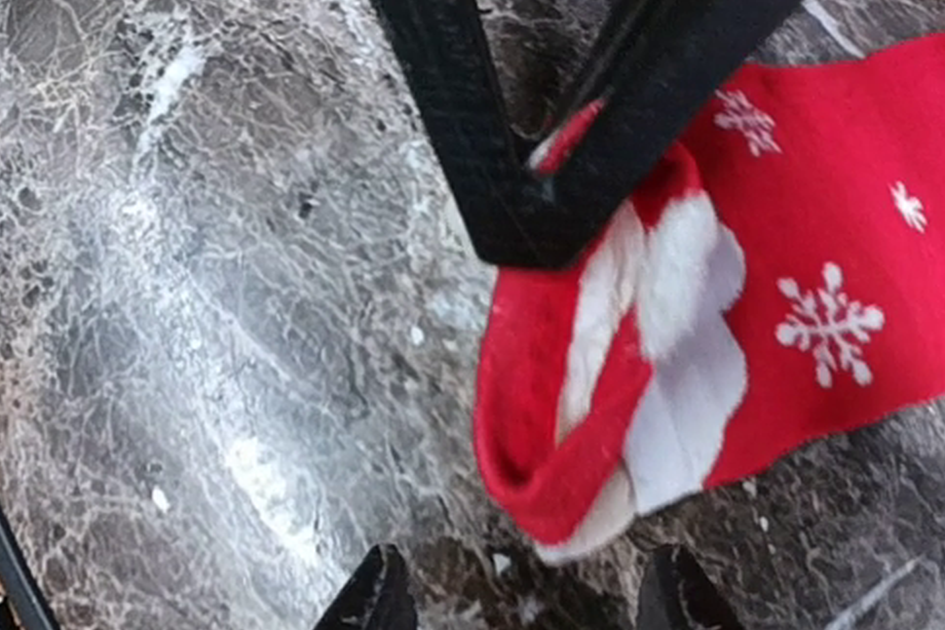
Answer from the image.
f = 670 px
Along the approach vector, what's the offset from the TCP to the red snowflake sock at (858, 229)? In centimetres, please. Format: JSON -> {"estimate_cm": 6.9}
